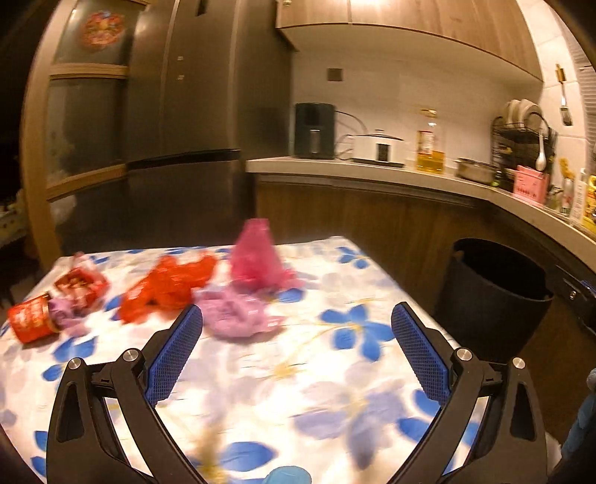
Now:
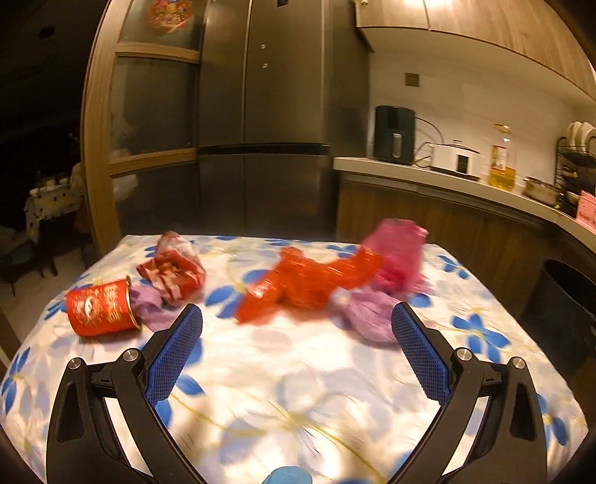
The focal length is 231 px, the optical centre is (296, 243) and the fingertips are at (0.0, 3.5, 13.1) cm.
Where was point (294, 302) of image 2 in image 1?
[159, 303]
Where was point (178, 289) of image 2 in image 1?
[83, 299]
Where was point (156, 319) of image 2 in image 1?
[69, 324]
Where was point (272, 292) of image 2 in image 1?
[143, 296]
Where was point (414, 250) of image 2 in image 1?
[267, 247]
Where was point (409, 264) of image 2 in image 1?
[263, 261]
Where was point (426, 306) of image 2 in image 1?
[294, 301]
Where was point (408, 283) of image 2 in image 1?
[268, 279]
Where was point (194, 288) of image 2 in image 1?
[95, 297]
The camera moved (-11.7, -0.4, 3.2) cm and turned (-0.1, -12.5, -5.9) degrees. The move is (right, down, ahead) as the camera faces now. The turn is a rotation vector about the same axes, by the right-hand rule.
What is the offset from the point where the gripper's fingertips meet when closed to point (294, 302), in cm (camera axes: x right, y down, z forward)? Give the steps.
Same point in image 1: (159, 303)
Lens distortion: too large to triangulate
Depth by eye ≈ 24.3 cm
Right of the camera = (x - centre x) × depth / focal length = (294 - 296) × 24.3 / 231 = -0.2 cm
Down from the camera = (y - centre y) × depth / focal length = (302 - 243) × 24.3 / 231 = 6.2 cm
From the fingertips = (right, down, depth) - fingertips = (-0.2, 6.2, 24.3) - (0.0, 3.5, 13.1) = (-0.2, 2.7, 11.2) cm
Between the fingers? no
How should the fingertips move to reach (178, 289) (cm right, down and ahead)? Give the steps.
Same point in image 1: (83, 299)
Lens distortion: too large to triangulate
Depth by eye ≈ 24.2 cm
Right of the camera ≈ -13.9 cm
Down from the camera ≈ 5.4 cm
From the fingertips = (right, down, depth) - fingertips = (-13.9, 5.4, 24.2) - (0.0, 3.5, 13.1) = (-13.9, 1.9, 11.1) cm
Between the fingers? no
